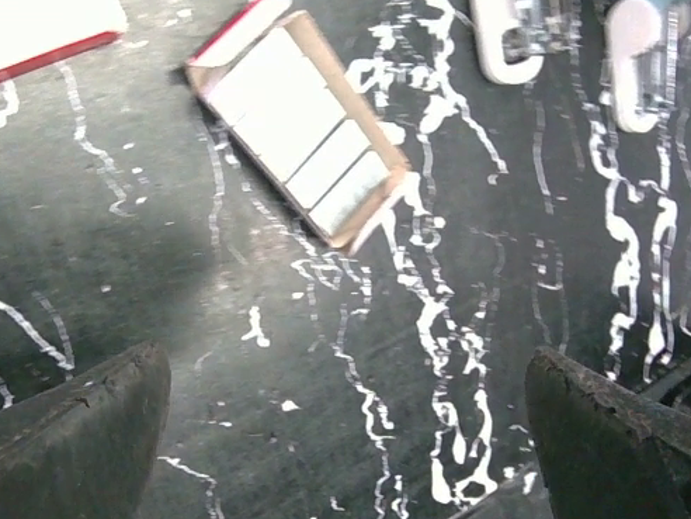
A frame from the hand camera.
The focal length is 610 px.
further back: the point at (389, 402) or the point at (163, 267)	The point at (389, 402)
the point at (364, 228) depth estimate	217 millimetres
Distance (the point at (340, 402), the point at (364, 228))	75 millimetres
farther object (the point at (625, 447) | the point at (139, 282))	The point at (139, 282)
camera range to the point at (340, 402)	245 millimetres
